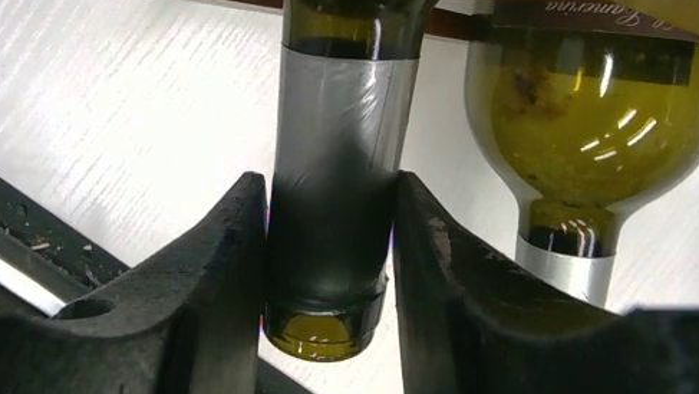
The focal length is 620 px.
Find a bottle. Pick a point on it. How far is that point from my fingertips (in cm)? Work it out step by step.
Where the fingertips would meet: pixel (329, 189), depth ≈ 14.9 cm
Bottle: pixel (594, 84), depth ≈ 16.3 cm
Ahead = object depth − fingertip depth = 16.3 − 14.9 = 1.4 cm
Right of the fingertips ≈ 7.0 cm
Down from the fingertips ≈ -2.6 cm
Straight-line distance = √(ahead² + right² + down²) = √(1.4² + 7.0² + (-2.6)²) = 7.6 cm
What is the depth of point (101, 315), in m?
0.07
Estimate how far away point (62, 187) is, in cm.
26.0
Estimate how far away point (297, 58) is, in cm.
11.6
